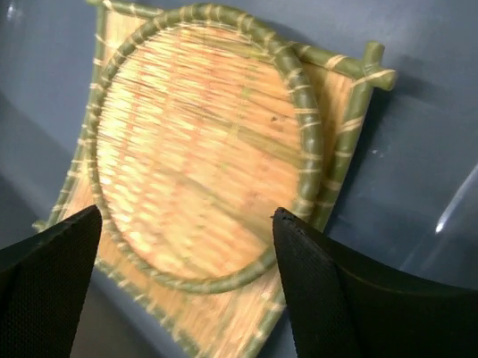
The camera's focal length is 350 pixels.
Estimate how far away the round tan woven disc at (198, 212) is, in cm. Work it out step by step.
Actual span ≈ 21.7 cm
Endpoints: (169, 333), (247, 12)
Span in the image = √((247 − 169)² + (333 − 12)²) = 330 px
Distance = focal length × actual span ÷ span in the image = 350 × 21.7 ÷ 330 = 23.0 cm
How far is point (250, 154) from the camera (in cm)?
20.7
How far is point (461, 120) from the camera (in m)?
0.161
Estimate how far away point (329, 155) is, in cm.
17.3
